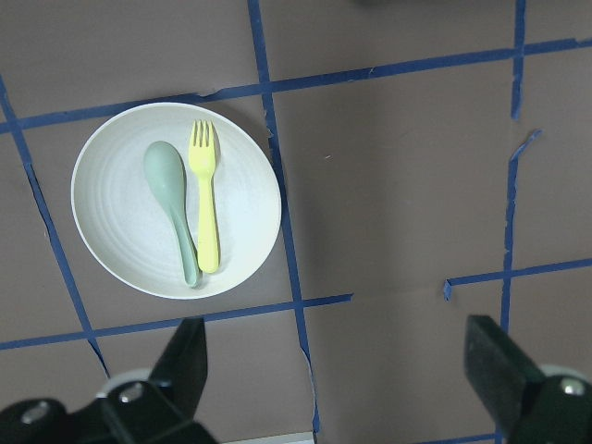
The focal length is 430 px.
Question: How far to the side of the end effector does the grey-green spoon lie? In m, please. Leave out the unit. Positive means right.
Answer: -0.150

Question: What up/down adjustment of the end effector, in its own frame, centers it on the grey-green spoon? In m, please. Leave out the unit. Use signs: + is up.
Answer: 0.039

